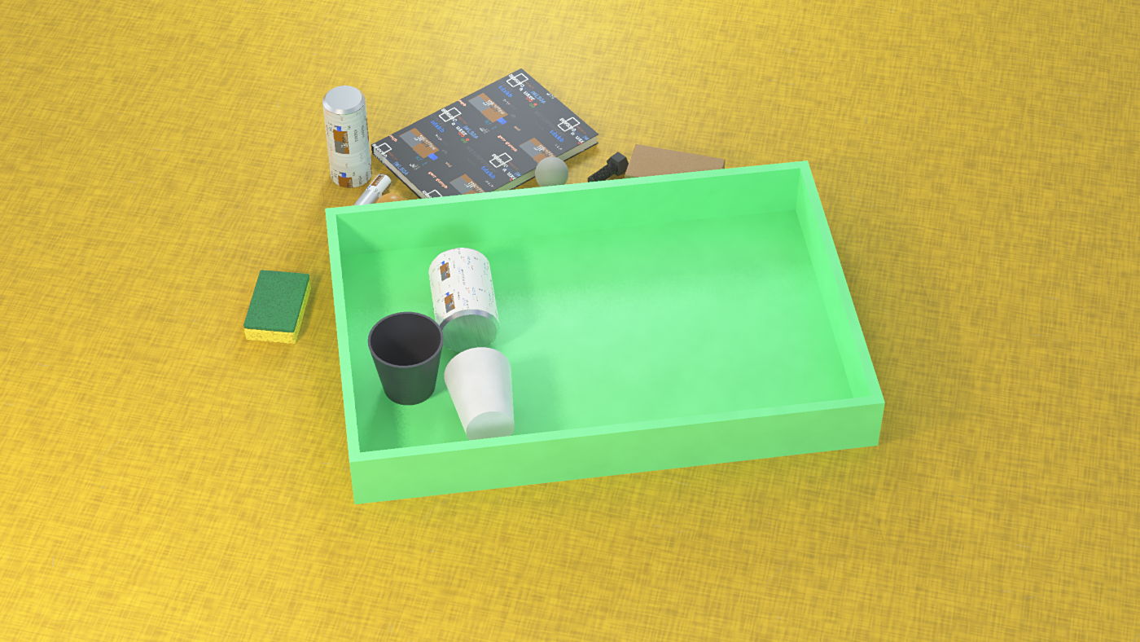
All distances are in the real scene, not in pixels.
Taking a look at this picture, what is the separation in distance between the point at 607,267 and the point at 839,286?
0.298 m

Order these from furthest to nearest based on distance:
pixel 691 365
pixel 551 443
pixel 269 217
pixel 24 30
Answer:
pixel 24 30 → pixel 269 217 → pixel 691 365 → pixel 551 443

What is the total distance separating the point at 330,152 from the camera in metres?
2.720

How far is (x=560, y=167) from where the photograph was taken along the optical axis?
2.726m

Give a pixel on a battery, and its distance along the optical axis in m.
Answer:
(374, 190), 2.724 m

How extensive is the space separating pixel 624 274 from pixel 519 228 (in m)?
0.145

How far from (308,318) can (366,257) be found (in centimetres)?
11.9

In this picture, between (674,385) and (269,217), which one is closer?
(674,385)

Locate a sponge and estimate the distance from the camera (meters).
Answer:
[277, 306], 2.580 meters

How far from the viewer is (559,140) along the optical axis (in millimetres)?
2793

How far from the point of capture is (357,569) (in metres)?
2.350

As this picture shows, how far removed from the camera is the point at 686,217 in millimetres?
2708

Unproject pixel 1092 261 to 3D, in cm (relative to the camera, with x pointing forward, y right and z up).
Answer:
(266.8, 64.7, 7.3)

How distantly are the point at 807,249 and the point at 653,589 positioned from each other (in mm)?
552

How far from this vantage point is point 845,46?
2946 mm

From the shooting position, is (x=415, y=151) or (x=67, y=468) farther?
(x=415, y=151)

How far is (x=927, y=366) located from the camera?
2.551 meters

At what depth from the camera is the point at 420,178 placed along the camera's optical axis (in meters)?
2.744

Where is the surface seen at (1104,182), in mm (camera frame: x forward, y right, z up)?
(2765, 686, 178)
